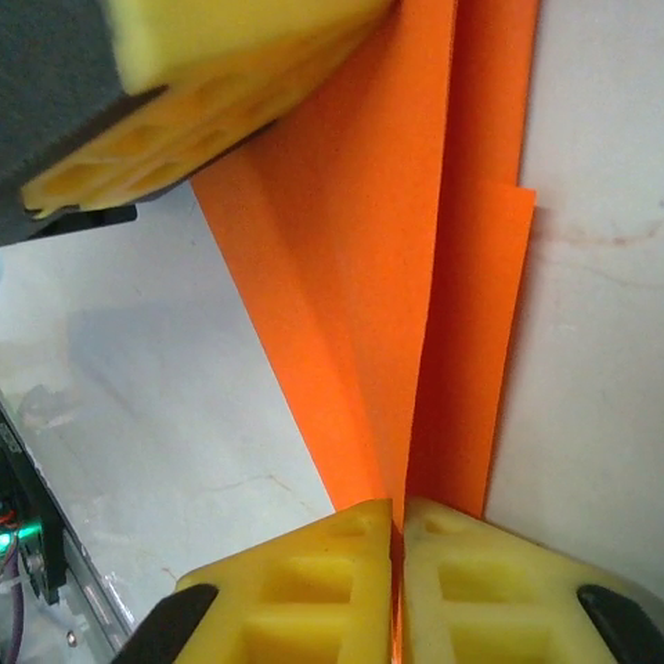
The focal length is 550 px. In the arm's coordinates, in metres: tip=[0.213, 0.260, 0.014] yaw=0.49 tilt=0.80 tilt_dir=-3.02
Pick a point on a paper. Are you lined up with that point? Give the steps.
Paper: at (407, 305)
Where the gripper would land if lowered vertically: (416, 515)
Offset right in the picture ≈ 0.001 m
Offset up in the picture ≈ 0.039 m
Picture right, in the arm's axes = (cos(yaw), sin(yaw)) = (cos(0.49), sin(0.49)) = (0.882, 0.471)
Picture up, in the arm's axes = (-sin(yaw), cos(yaw)) = (-0.471, 0.882)
Move = offset right × picture right + offset up × picture up = 0.001 × (0.882, 0.471) + 0.039 × (-0.471, 0.882) = (-0.017, 0.035) m
New position = tip + move = (0.213, 0.260) + (-0.017, 0.035) = (0.196, 0.295) m
Distance to move = √((-0.017)² + 0.035²) = 0.039 m
Lined up (within 0.02 m)? 0.039 ≥ 0.02, so no
